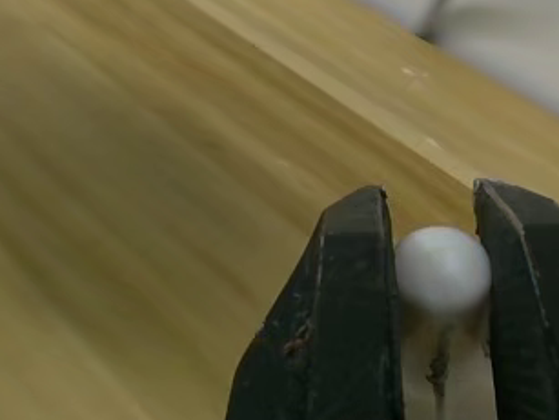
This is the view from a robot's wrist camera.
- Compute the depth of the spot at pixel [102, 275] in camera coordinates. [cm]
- 27.5 cm
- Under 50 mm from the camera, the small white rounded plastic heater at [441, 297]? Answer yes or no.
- No
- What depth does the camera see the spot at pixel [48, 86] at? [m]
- 0.336 m
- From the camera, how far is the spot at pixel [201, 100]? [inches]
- 12.8 in
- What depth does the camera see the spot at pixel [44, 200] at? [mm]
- 298 mm
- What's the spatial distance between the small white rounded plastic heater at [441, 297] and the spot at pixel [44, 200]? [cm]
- 24.4 cm
